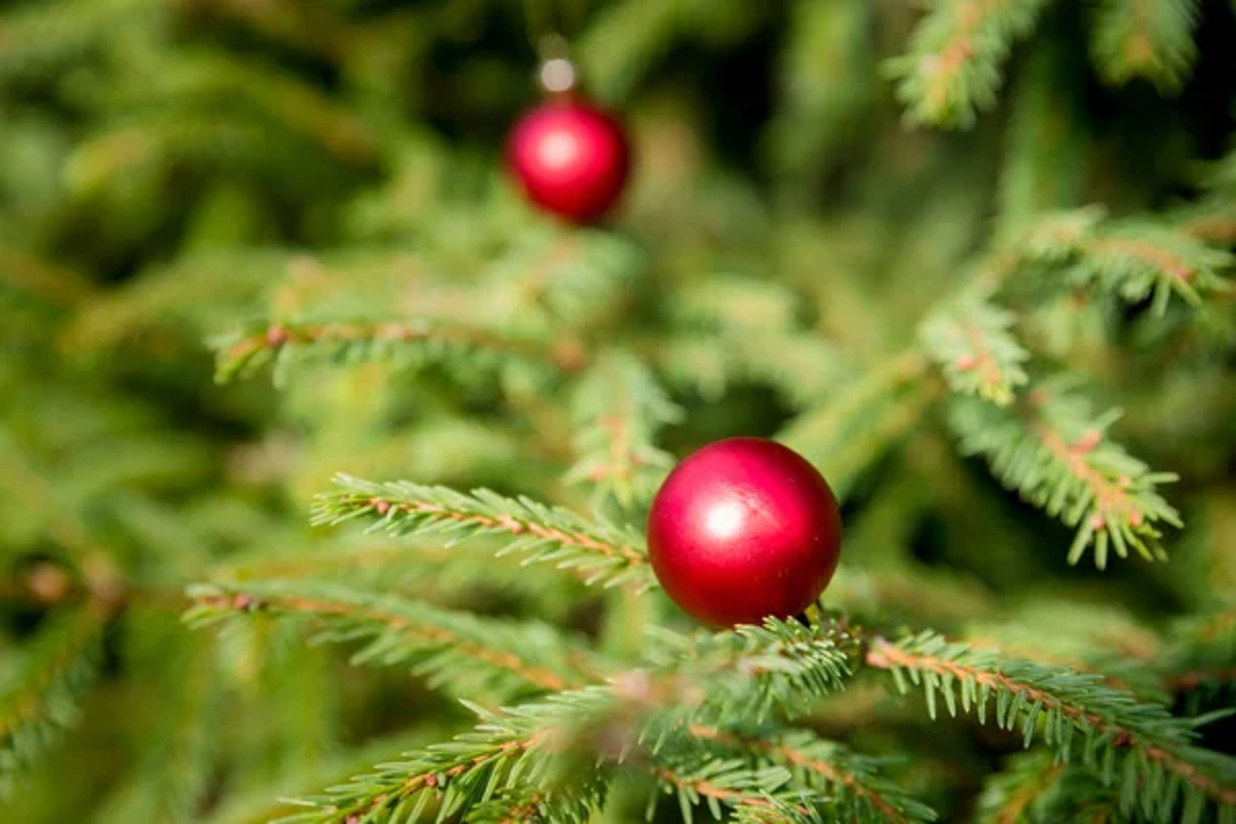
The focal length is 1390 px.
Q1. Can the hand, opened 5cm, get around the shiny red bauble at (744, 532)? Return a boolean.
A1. true

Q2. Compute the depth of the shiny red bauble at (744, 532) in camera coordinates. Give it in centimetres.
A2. 27.0cm

